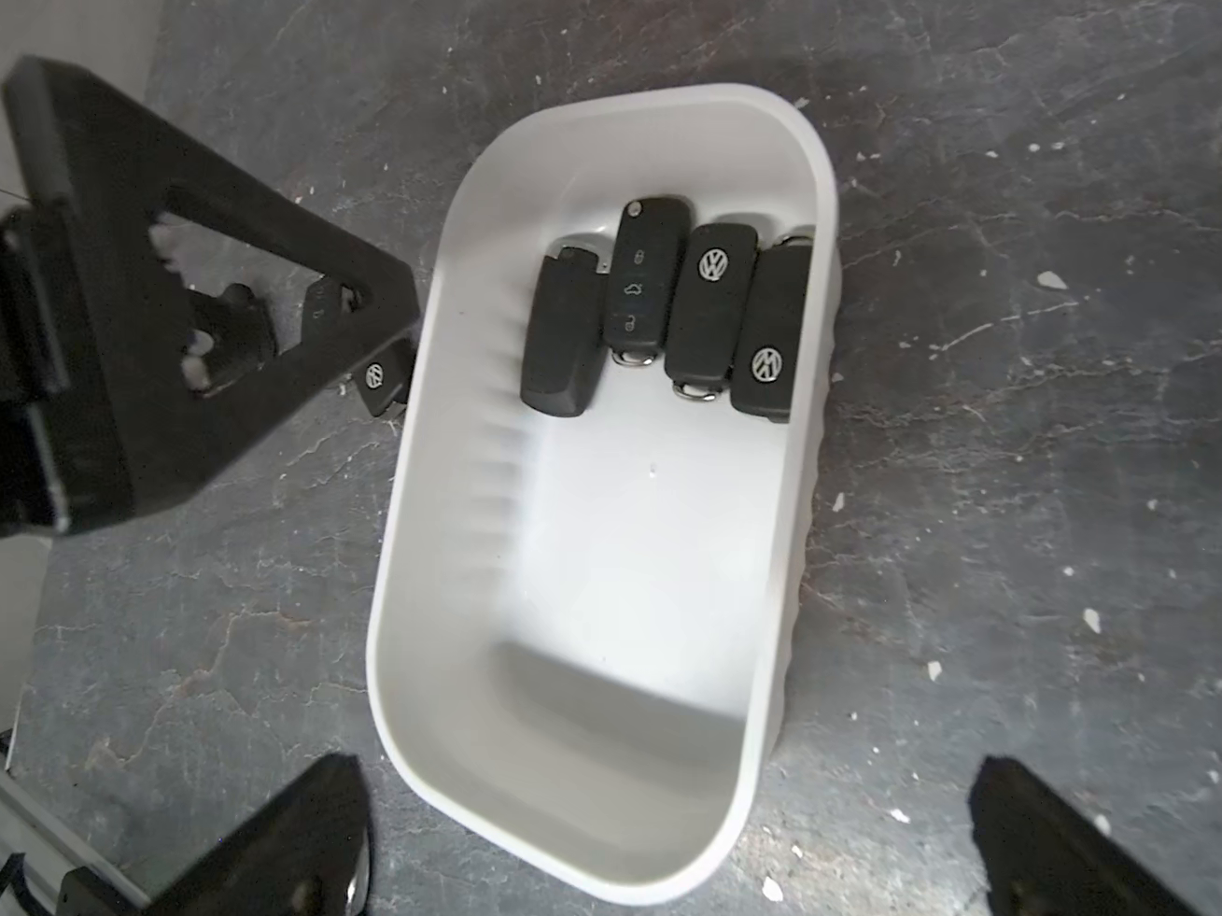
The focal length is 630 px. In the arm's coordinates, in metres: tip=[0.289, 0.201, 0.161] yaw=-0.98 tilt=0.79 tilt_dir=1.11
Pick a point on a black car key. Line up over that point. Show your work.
Black car key: pixel (563, 344)
Where the gripper would land: (865, 657)
Offset right in the picture ≈ -0.120 m
Offset up in the picture ≈ 0.119 m
Picture right, in the arm's axes = (cos(yaw), sin(yaw)) = (cos(-0.98), sin(-0.98)) = (0.557, -0.830)
Picture up, in the arm's axes = (-sin(yaw), cos(yaw)) = (0.830, 0.557)
Move = offset right × picture right + offset up × picture up = -0.120 × (0.557, -0.830) + 0.119 × (0.830, 0.557) = (0.032, 0.166) m
Goal = tip + move = (0.289, 0.201) + (0.032, 0.166) = (0.321, 0.367) m
Length of the move = √(0.032² + 0.166²) = 0.169 m
Lined up before moving (within 0.02 m)? 0.169 ≥ 0.02, so no
